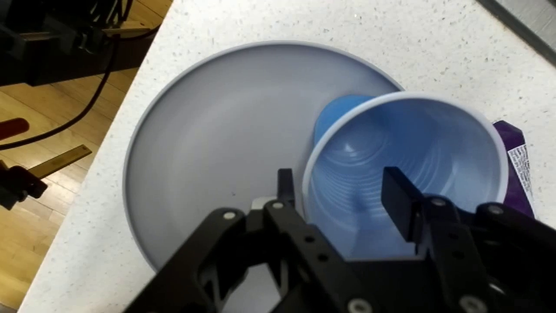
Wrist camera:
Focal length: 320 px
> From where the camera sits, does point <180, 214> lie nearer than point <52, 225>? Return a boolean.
true
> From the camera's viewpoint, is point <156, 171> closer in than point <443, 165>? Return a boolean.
false
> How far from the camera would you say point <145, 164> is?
10.3 inches or so.
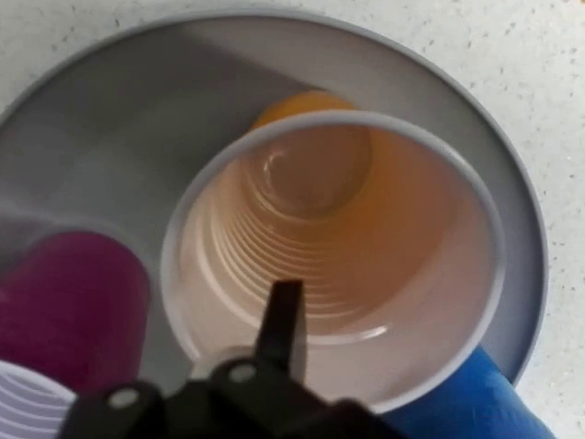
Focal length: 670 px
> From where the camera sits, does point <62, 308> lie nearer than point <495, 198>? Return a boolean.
true
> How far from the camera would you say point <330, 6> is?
10.6 inches or so.
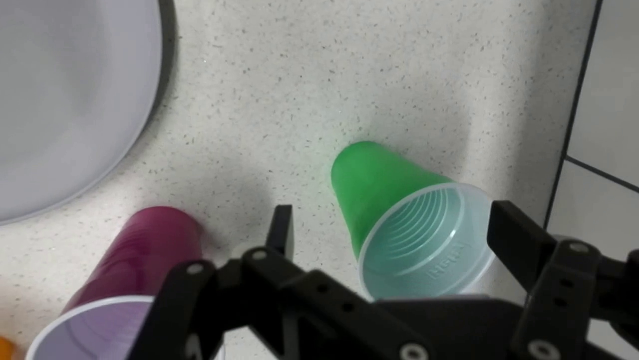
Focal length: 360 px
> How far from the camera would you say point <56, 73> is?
8.8 inches or so.
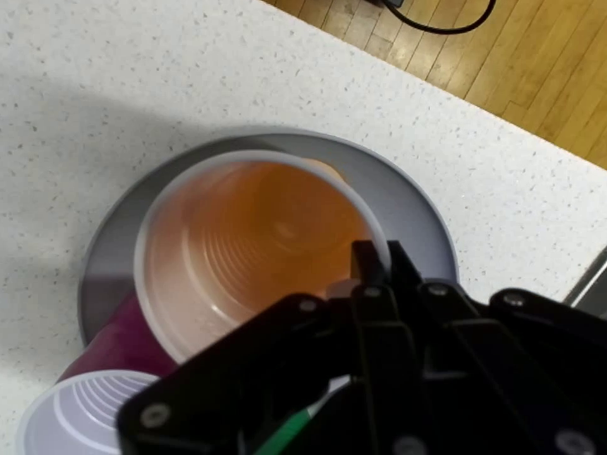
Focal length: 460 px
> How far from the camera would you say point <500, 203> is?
13.1 inches or so.
